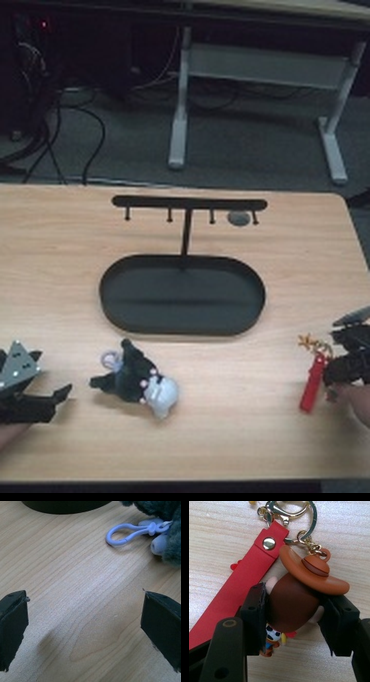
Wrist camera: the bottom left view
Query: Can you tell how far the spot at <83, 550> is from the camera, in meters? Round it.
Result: 0.16 m
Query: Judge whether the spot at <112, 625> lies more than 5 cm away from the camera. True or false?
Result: true
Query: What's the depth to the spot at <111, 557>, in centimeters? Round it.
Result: 15 cm
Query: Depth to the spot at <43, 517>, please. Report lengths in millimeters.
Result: 184 mm
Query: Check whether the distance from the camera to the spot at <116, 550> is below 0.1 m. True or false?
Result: false
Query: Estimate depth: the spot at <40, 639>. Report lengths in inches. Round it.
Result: 4 in
